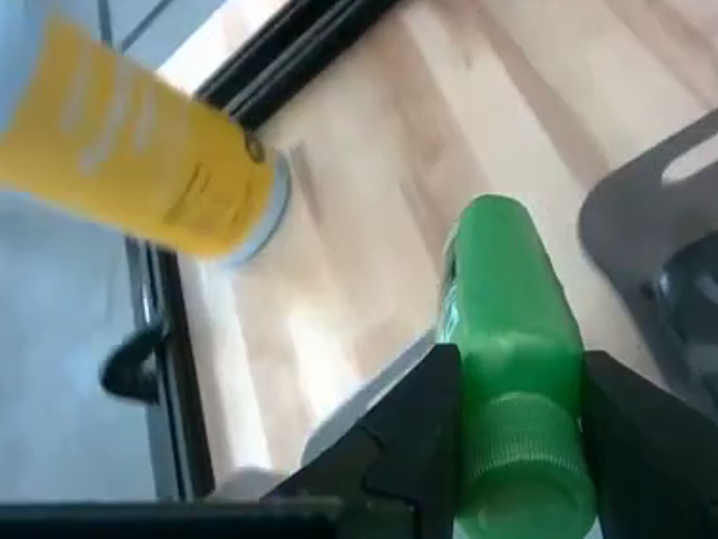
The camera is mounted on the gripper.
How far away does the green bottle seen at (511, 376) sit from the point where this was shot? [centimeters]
9.8
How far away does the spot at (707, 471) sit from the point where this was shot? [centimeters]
5.9
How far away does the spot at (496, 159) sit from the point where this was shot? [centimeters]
37.5
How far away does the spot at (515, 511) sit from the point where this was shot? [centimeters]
8.8
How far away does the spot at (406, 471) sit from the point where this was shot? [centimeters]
6.4
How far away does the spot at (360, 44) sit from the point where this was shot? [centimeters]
49.0
